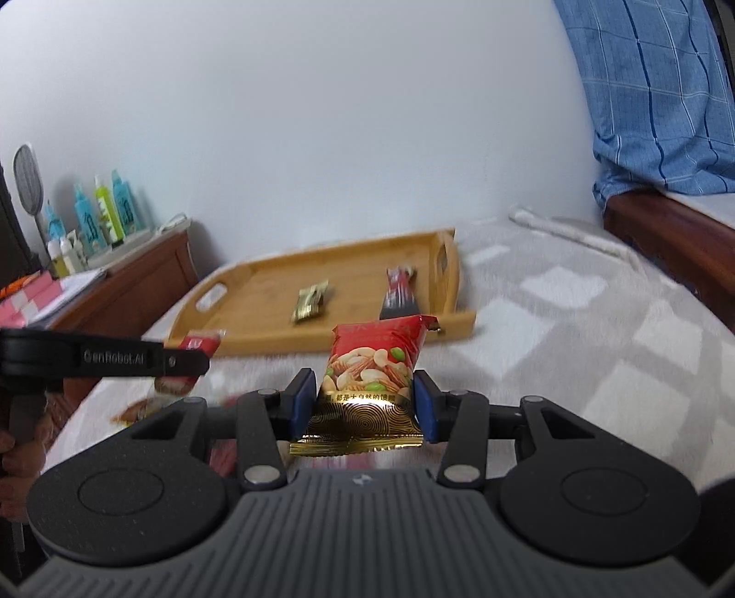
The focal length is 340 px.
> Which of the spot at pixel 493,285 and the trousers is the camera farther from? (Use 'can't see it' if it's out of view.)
can't see it
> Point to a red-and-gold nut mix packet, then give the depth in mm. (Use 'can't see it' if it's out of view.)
370,373, 133 millimeters
